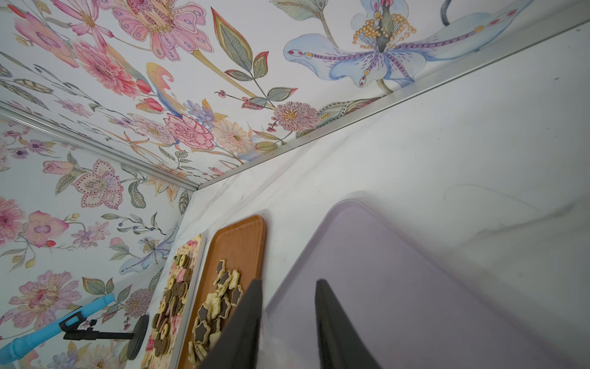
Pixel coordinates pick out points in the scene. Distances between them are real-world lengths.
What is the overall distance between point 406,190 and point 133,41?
433 mm

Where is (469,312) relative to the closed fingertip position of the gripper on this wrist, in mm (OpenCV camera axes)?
(122, 35, 44)

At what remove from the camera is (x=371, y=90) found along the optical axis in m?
0.304

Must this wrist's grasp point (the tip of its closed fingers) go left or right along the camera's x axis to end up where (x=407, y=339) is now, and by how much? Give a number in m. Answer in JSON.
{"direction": "right", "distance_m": 0.092}

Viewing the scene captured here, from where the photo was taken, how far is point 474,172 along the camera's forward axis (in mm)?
173

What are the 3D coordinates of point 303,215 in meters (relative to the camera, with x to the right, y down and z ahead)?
(0.023, 0.054, 0.314)

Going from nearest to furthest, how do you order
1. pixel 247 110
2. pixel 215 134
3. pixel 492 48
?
1. pixel 492 48
2. pixel 247 110
3. pixel 215 134

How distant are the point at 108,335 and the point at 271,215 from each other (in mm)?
705

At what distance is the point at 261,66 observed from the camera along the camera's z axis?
309mm

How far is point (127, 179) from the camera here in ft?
2.660

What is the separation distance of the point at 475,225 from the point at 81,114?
2.850ft

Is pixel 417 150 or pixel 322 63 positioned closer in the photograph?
pixel 417 150

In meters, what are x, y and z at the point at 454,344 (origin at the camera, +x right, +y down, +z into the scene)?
(0.112, 0.105, 0.139)

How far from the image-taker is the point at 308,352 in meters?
0.218

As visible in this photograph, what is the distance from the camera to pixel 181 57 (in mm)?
329

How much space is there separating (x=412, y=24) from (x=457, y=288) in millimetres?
240

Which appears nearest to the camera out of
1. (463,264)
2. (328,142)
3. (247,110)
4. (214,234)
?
(463,264)

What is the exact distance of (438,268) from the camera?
0.160 m

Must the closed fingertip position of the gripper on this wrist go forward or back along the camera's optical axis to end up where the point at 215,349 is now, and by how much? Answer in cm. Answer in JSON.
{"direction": "back", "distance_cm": 3.5}

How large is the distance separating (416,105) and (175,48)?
0.348 metres

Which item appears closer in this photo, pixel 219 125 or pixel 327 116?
pixel 327 116

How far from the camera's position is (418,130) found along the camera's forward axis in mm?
227

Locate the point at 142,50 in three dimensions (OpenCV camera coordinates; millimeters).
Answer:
(-236, -191, 335)

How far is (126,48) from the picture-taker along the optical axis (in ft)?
1.113

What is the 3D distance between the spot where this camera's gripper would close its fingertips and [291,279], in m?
0.192

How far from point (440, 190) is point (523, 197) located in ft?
0.165

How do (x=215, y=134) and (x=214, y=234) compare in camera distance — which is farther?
(x=214, y=234)
